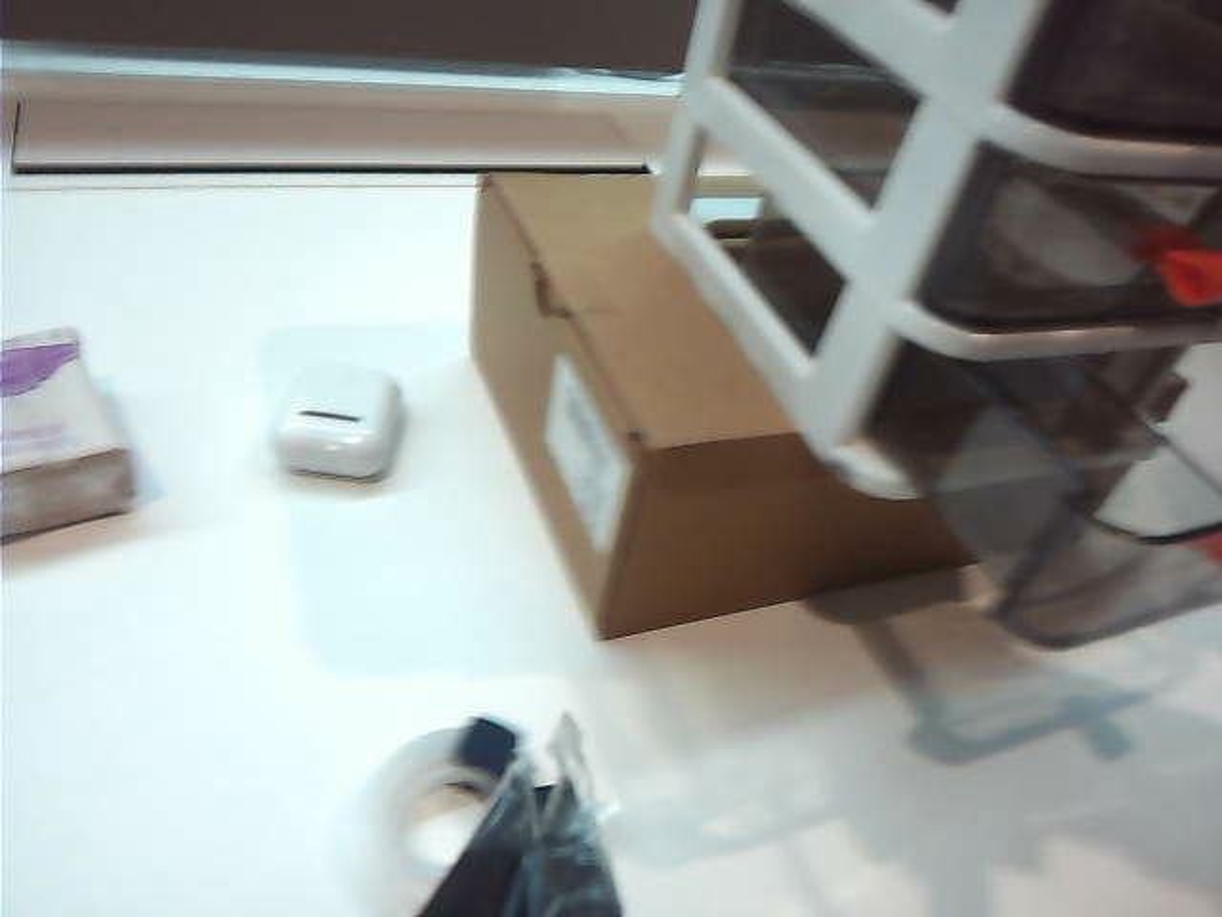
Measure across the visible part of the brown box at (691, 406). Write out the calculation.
Actual size ≈ 18.9 cm
Endpoints: (582, 176), (783, 599)
Apparent size = sqrt((783 - 582)^2 + (599 - 176)^2) = 468 px
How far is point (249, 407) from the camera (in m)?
0.356
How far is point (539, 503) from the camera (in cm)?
34.3
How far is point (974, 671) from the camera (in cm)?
32.6
